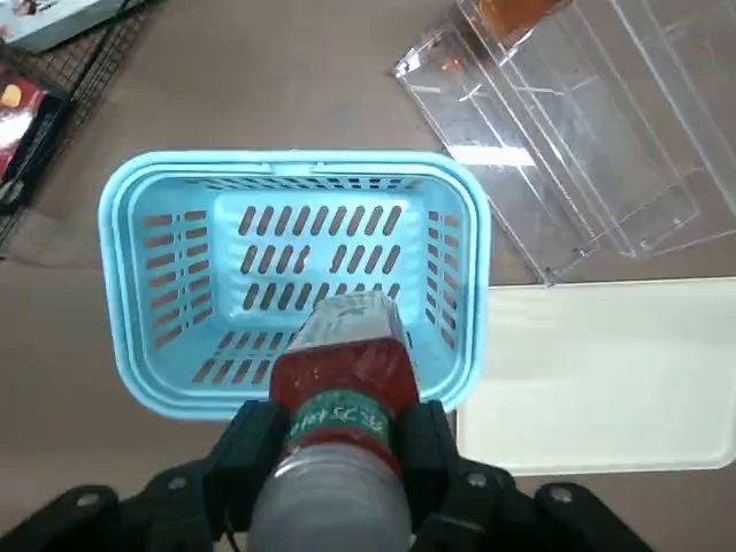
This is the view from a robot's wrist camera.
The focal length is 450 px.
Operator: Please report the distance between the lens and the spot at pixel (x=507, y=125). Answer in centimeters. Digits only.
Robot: 51.4
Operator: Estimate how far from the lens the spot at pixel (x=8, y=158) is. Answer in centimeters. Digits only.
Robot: 46.4
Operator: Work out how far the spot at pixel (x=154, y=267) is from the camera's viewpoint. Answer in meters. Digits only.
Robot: 0.415
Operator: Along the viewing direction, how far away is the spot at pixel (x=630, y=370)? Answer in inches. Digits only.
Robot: 22.6
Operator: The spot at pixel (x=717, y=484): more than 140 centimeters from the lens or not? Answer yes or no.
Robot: no
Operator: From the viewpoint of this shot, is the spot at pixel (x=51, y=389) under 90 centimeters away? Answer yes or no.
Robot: yes
